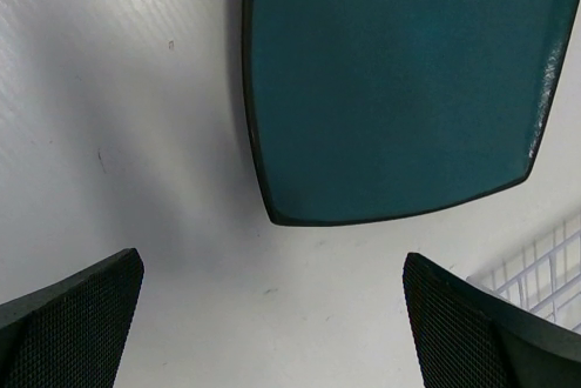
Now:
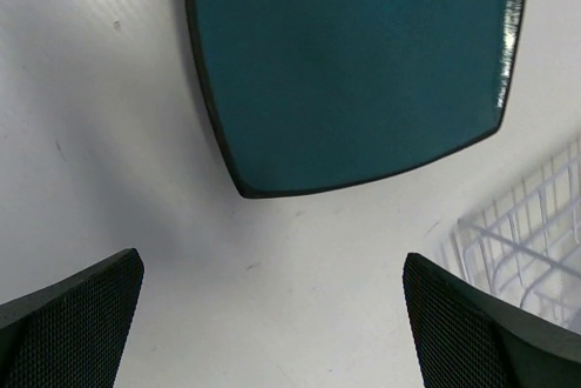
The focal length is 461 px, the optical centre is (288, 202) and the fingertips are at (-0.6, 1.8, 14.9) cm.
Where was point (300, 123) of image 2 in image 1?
[336, 155]
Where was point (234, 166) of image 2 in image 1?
[267, 191]
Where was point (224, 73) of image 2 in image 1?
[270, 100]
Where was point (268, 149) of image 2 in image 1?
[302, 178]
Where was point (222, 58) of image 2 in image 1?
[269, 86]
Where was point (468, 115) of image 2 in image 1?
[499, 162]
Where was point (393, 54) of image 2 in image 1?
[433, 96]
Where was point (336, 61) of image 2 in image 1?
[376, 98]
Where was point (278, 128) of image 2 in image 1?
[315, 158]
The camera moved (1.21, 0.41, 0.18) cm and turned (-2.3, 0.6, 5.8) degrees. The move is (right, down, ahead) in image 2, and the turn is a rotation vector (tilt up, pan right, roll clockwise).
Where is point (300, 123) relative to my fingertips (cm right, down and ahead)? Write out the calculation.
Match in image 1: (336, 155)
Lens distortion: small
Without the rotation = (336, 155) rotated by (2.3, -0.6, -5.8) degrees = (325, 132)
Shift in x = 325 − 300 = 25 px
Pixels from centre = 325 − 288 = 37 px
Depth = (focal length × move right − pixels from centre × move ahead) / shift = (461 × 1.21 − 37 × 0.18) / 25 = (557.81 − 6.66) / 25 = 551.15 / 25 = 22.0 cm
Right of the camera = (x − centre x) × depth / focal length = (300 − 288) × 22.0 / 461 = 0.6 cm
Down from the camera = (y − centre y) × depth / focal length = (123 − 202) × 22.0 / 461 = -3.8 cm
From the fingertips = (right, down, depth) − fingertips = (0.6, -3.8, 22.0) − (-0.6, 1.8, 14.9) = (1.2, -5.6, 7.1) cm
Would the fingertips close on that exact spot? no
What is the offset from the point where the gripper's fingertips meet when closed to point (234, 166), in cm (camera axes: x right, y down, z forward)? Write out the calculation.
Match in image 1: (267, 191)
Lens distortion: small
Without the rotation = (267, 191) rotated by (2.3, -0.6, -5.8) degrees = (260, 175)
Shift in x = 260 − 234 = 26 px
Pixels from centre = 260 − 288 = -28 px
Depth = (focal length × move right − pixels from centre × move ahead) / shift = (461 × 1.21 − (-28) × 0.18) / 26 = (557.81 − (-5.04)) / 26 = 562.85 / 26 = 21.6 cm
Right of the camera = (x − centre x) × depth / focal length = (234 − 288) × 21.6 / 461 = -2.5 cm
Down from the camera = (y − centre y) × depth / focal length = (166 − 202) × 21.6 / 461 = -1.7 cm
From the fingertips = (right, down, depth) − fingertips = (-2.5, -1.7, 21.6) − (-0.6, 1.8, 14.9) = (-1.9, -3.5, 6.7) cm
Would the fingertips close on that exact spot? no
